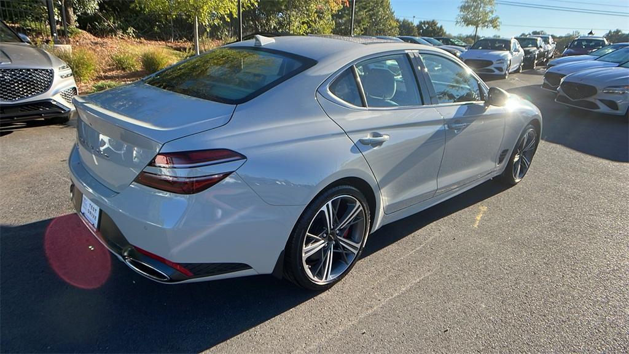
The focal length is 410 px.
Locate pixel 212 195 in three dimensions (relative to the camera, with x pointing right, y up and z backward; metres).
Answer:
(-0.51, -0.09, -2.07)

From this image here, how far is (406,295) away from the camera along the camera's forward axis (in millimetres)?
2812

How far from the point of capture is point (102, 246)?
10.2 feet

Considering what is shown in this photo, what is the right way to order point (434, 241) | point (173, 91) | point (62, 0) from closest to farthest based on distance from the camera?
point (173, 91)
point (434, 241)
point (62, 0)

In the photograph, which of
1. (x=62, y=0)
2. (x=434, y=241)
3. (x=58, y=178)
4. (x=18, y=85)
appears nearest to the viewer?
(x=434, y=241)

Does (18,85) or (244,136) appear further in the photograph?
(18,85)

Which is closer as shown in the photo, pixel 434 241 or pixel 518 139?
pixel 434 241

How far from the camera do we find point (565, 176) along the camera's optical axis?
5.41m

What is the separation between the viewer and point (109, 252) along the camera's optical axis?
3.04 meters

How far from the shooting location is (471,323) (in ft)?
8.45

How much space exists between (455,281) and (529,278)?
1.97 ft

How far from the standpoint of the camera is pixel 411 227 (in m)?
3.79

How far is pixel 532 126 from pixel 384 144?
9.16 feet

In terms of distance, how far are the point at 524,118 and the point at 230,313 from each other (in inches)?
144

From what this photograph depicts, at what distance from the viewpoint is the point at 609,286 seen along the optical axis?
3070mm

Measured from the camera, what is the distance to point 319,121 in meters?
2.55

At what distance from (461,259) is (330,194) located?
143 cm

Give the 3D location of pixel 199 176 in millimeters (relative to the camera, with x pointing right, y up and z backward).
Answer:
(-571, 5, -2045)

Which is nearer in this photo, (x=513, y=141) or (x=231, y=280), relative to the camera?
(x=231, y=280)

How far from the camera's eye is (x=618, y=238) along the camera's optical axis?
3.82m

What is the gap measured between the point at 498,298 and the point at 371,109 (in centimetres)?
157

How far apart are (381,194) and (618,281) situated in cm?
196

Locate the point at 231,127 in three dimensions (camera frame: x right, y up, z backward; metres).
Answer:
(-0.45, 0.27, -2.22)
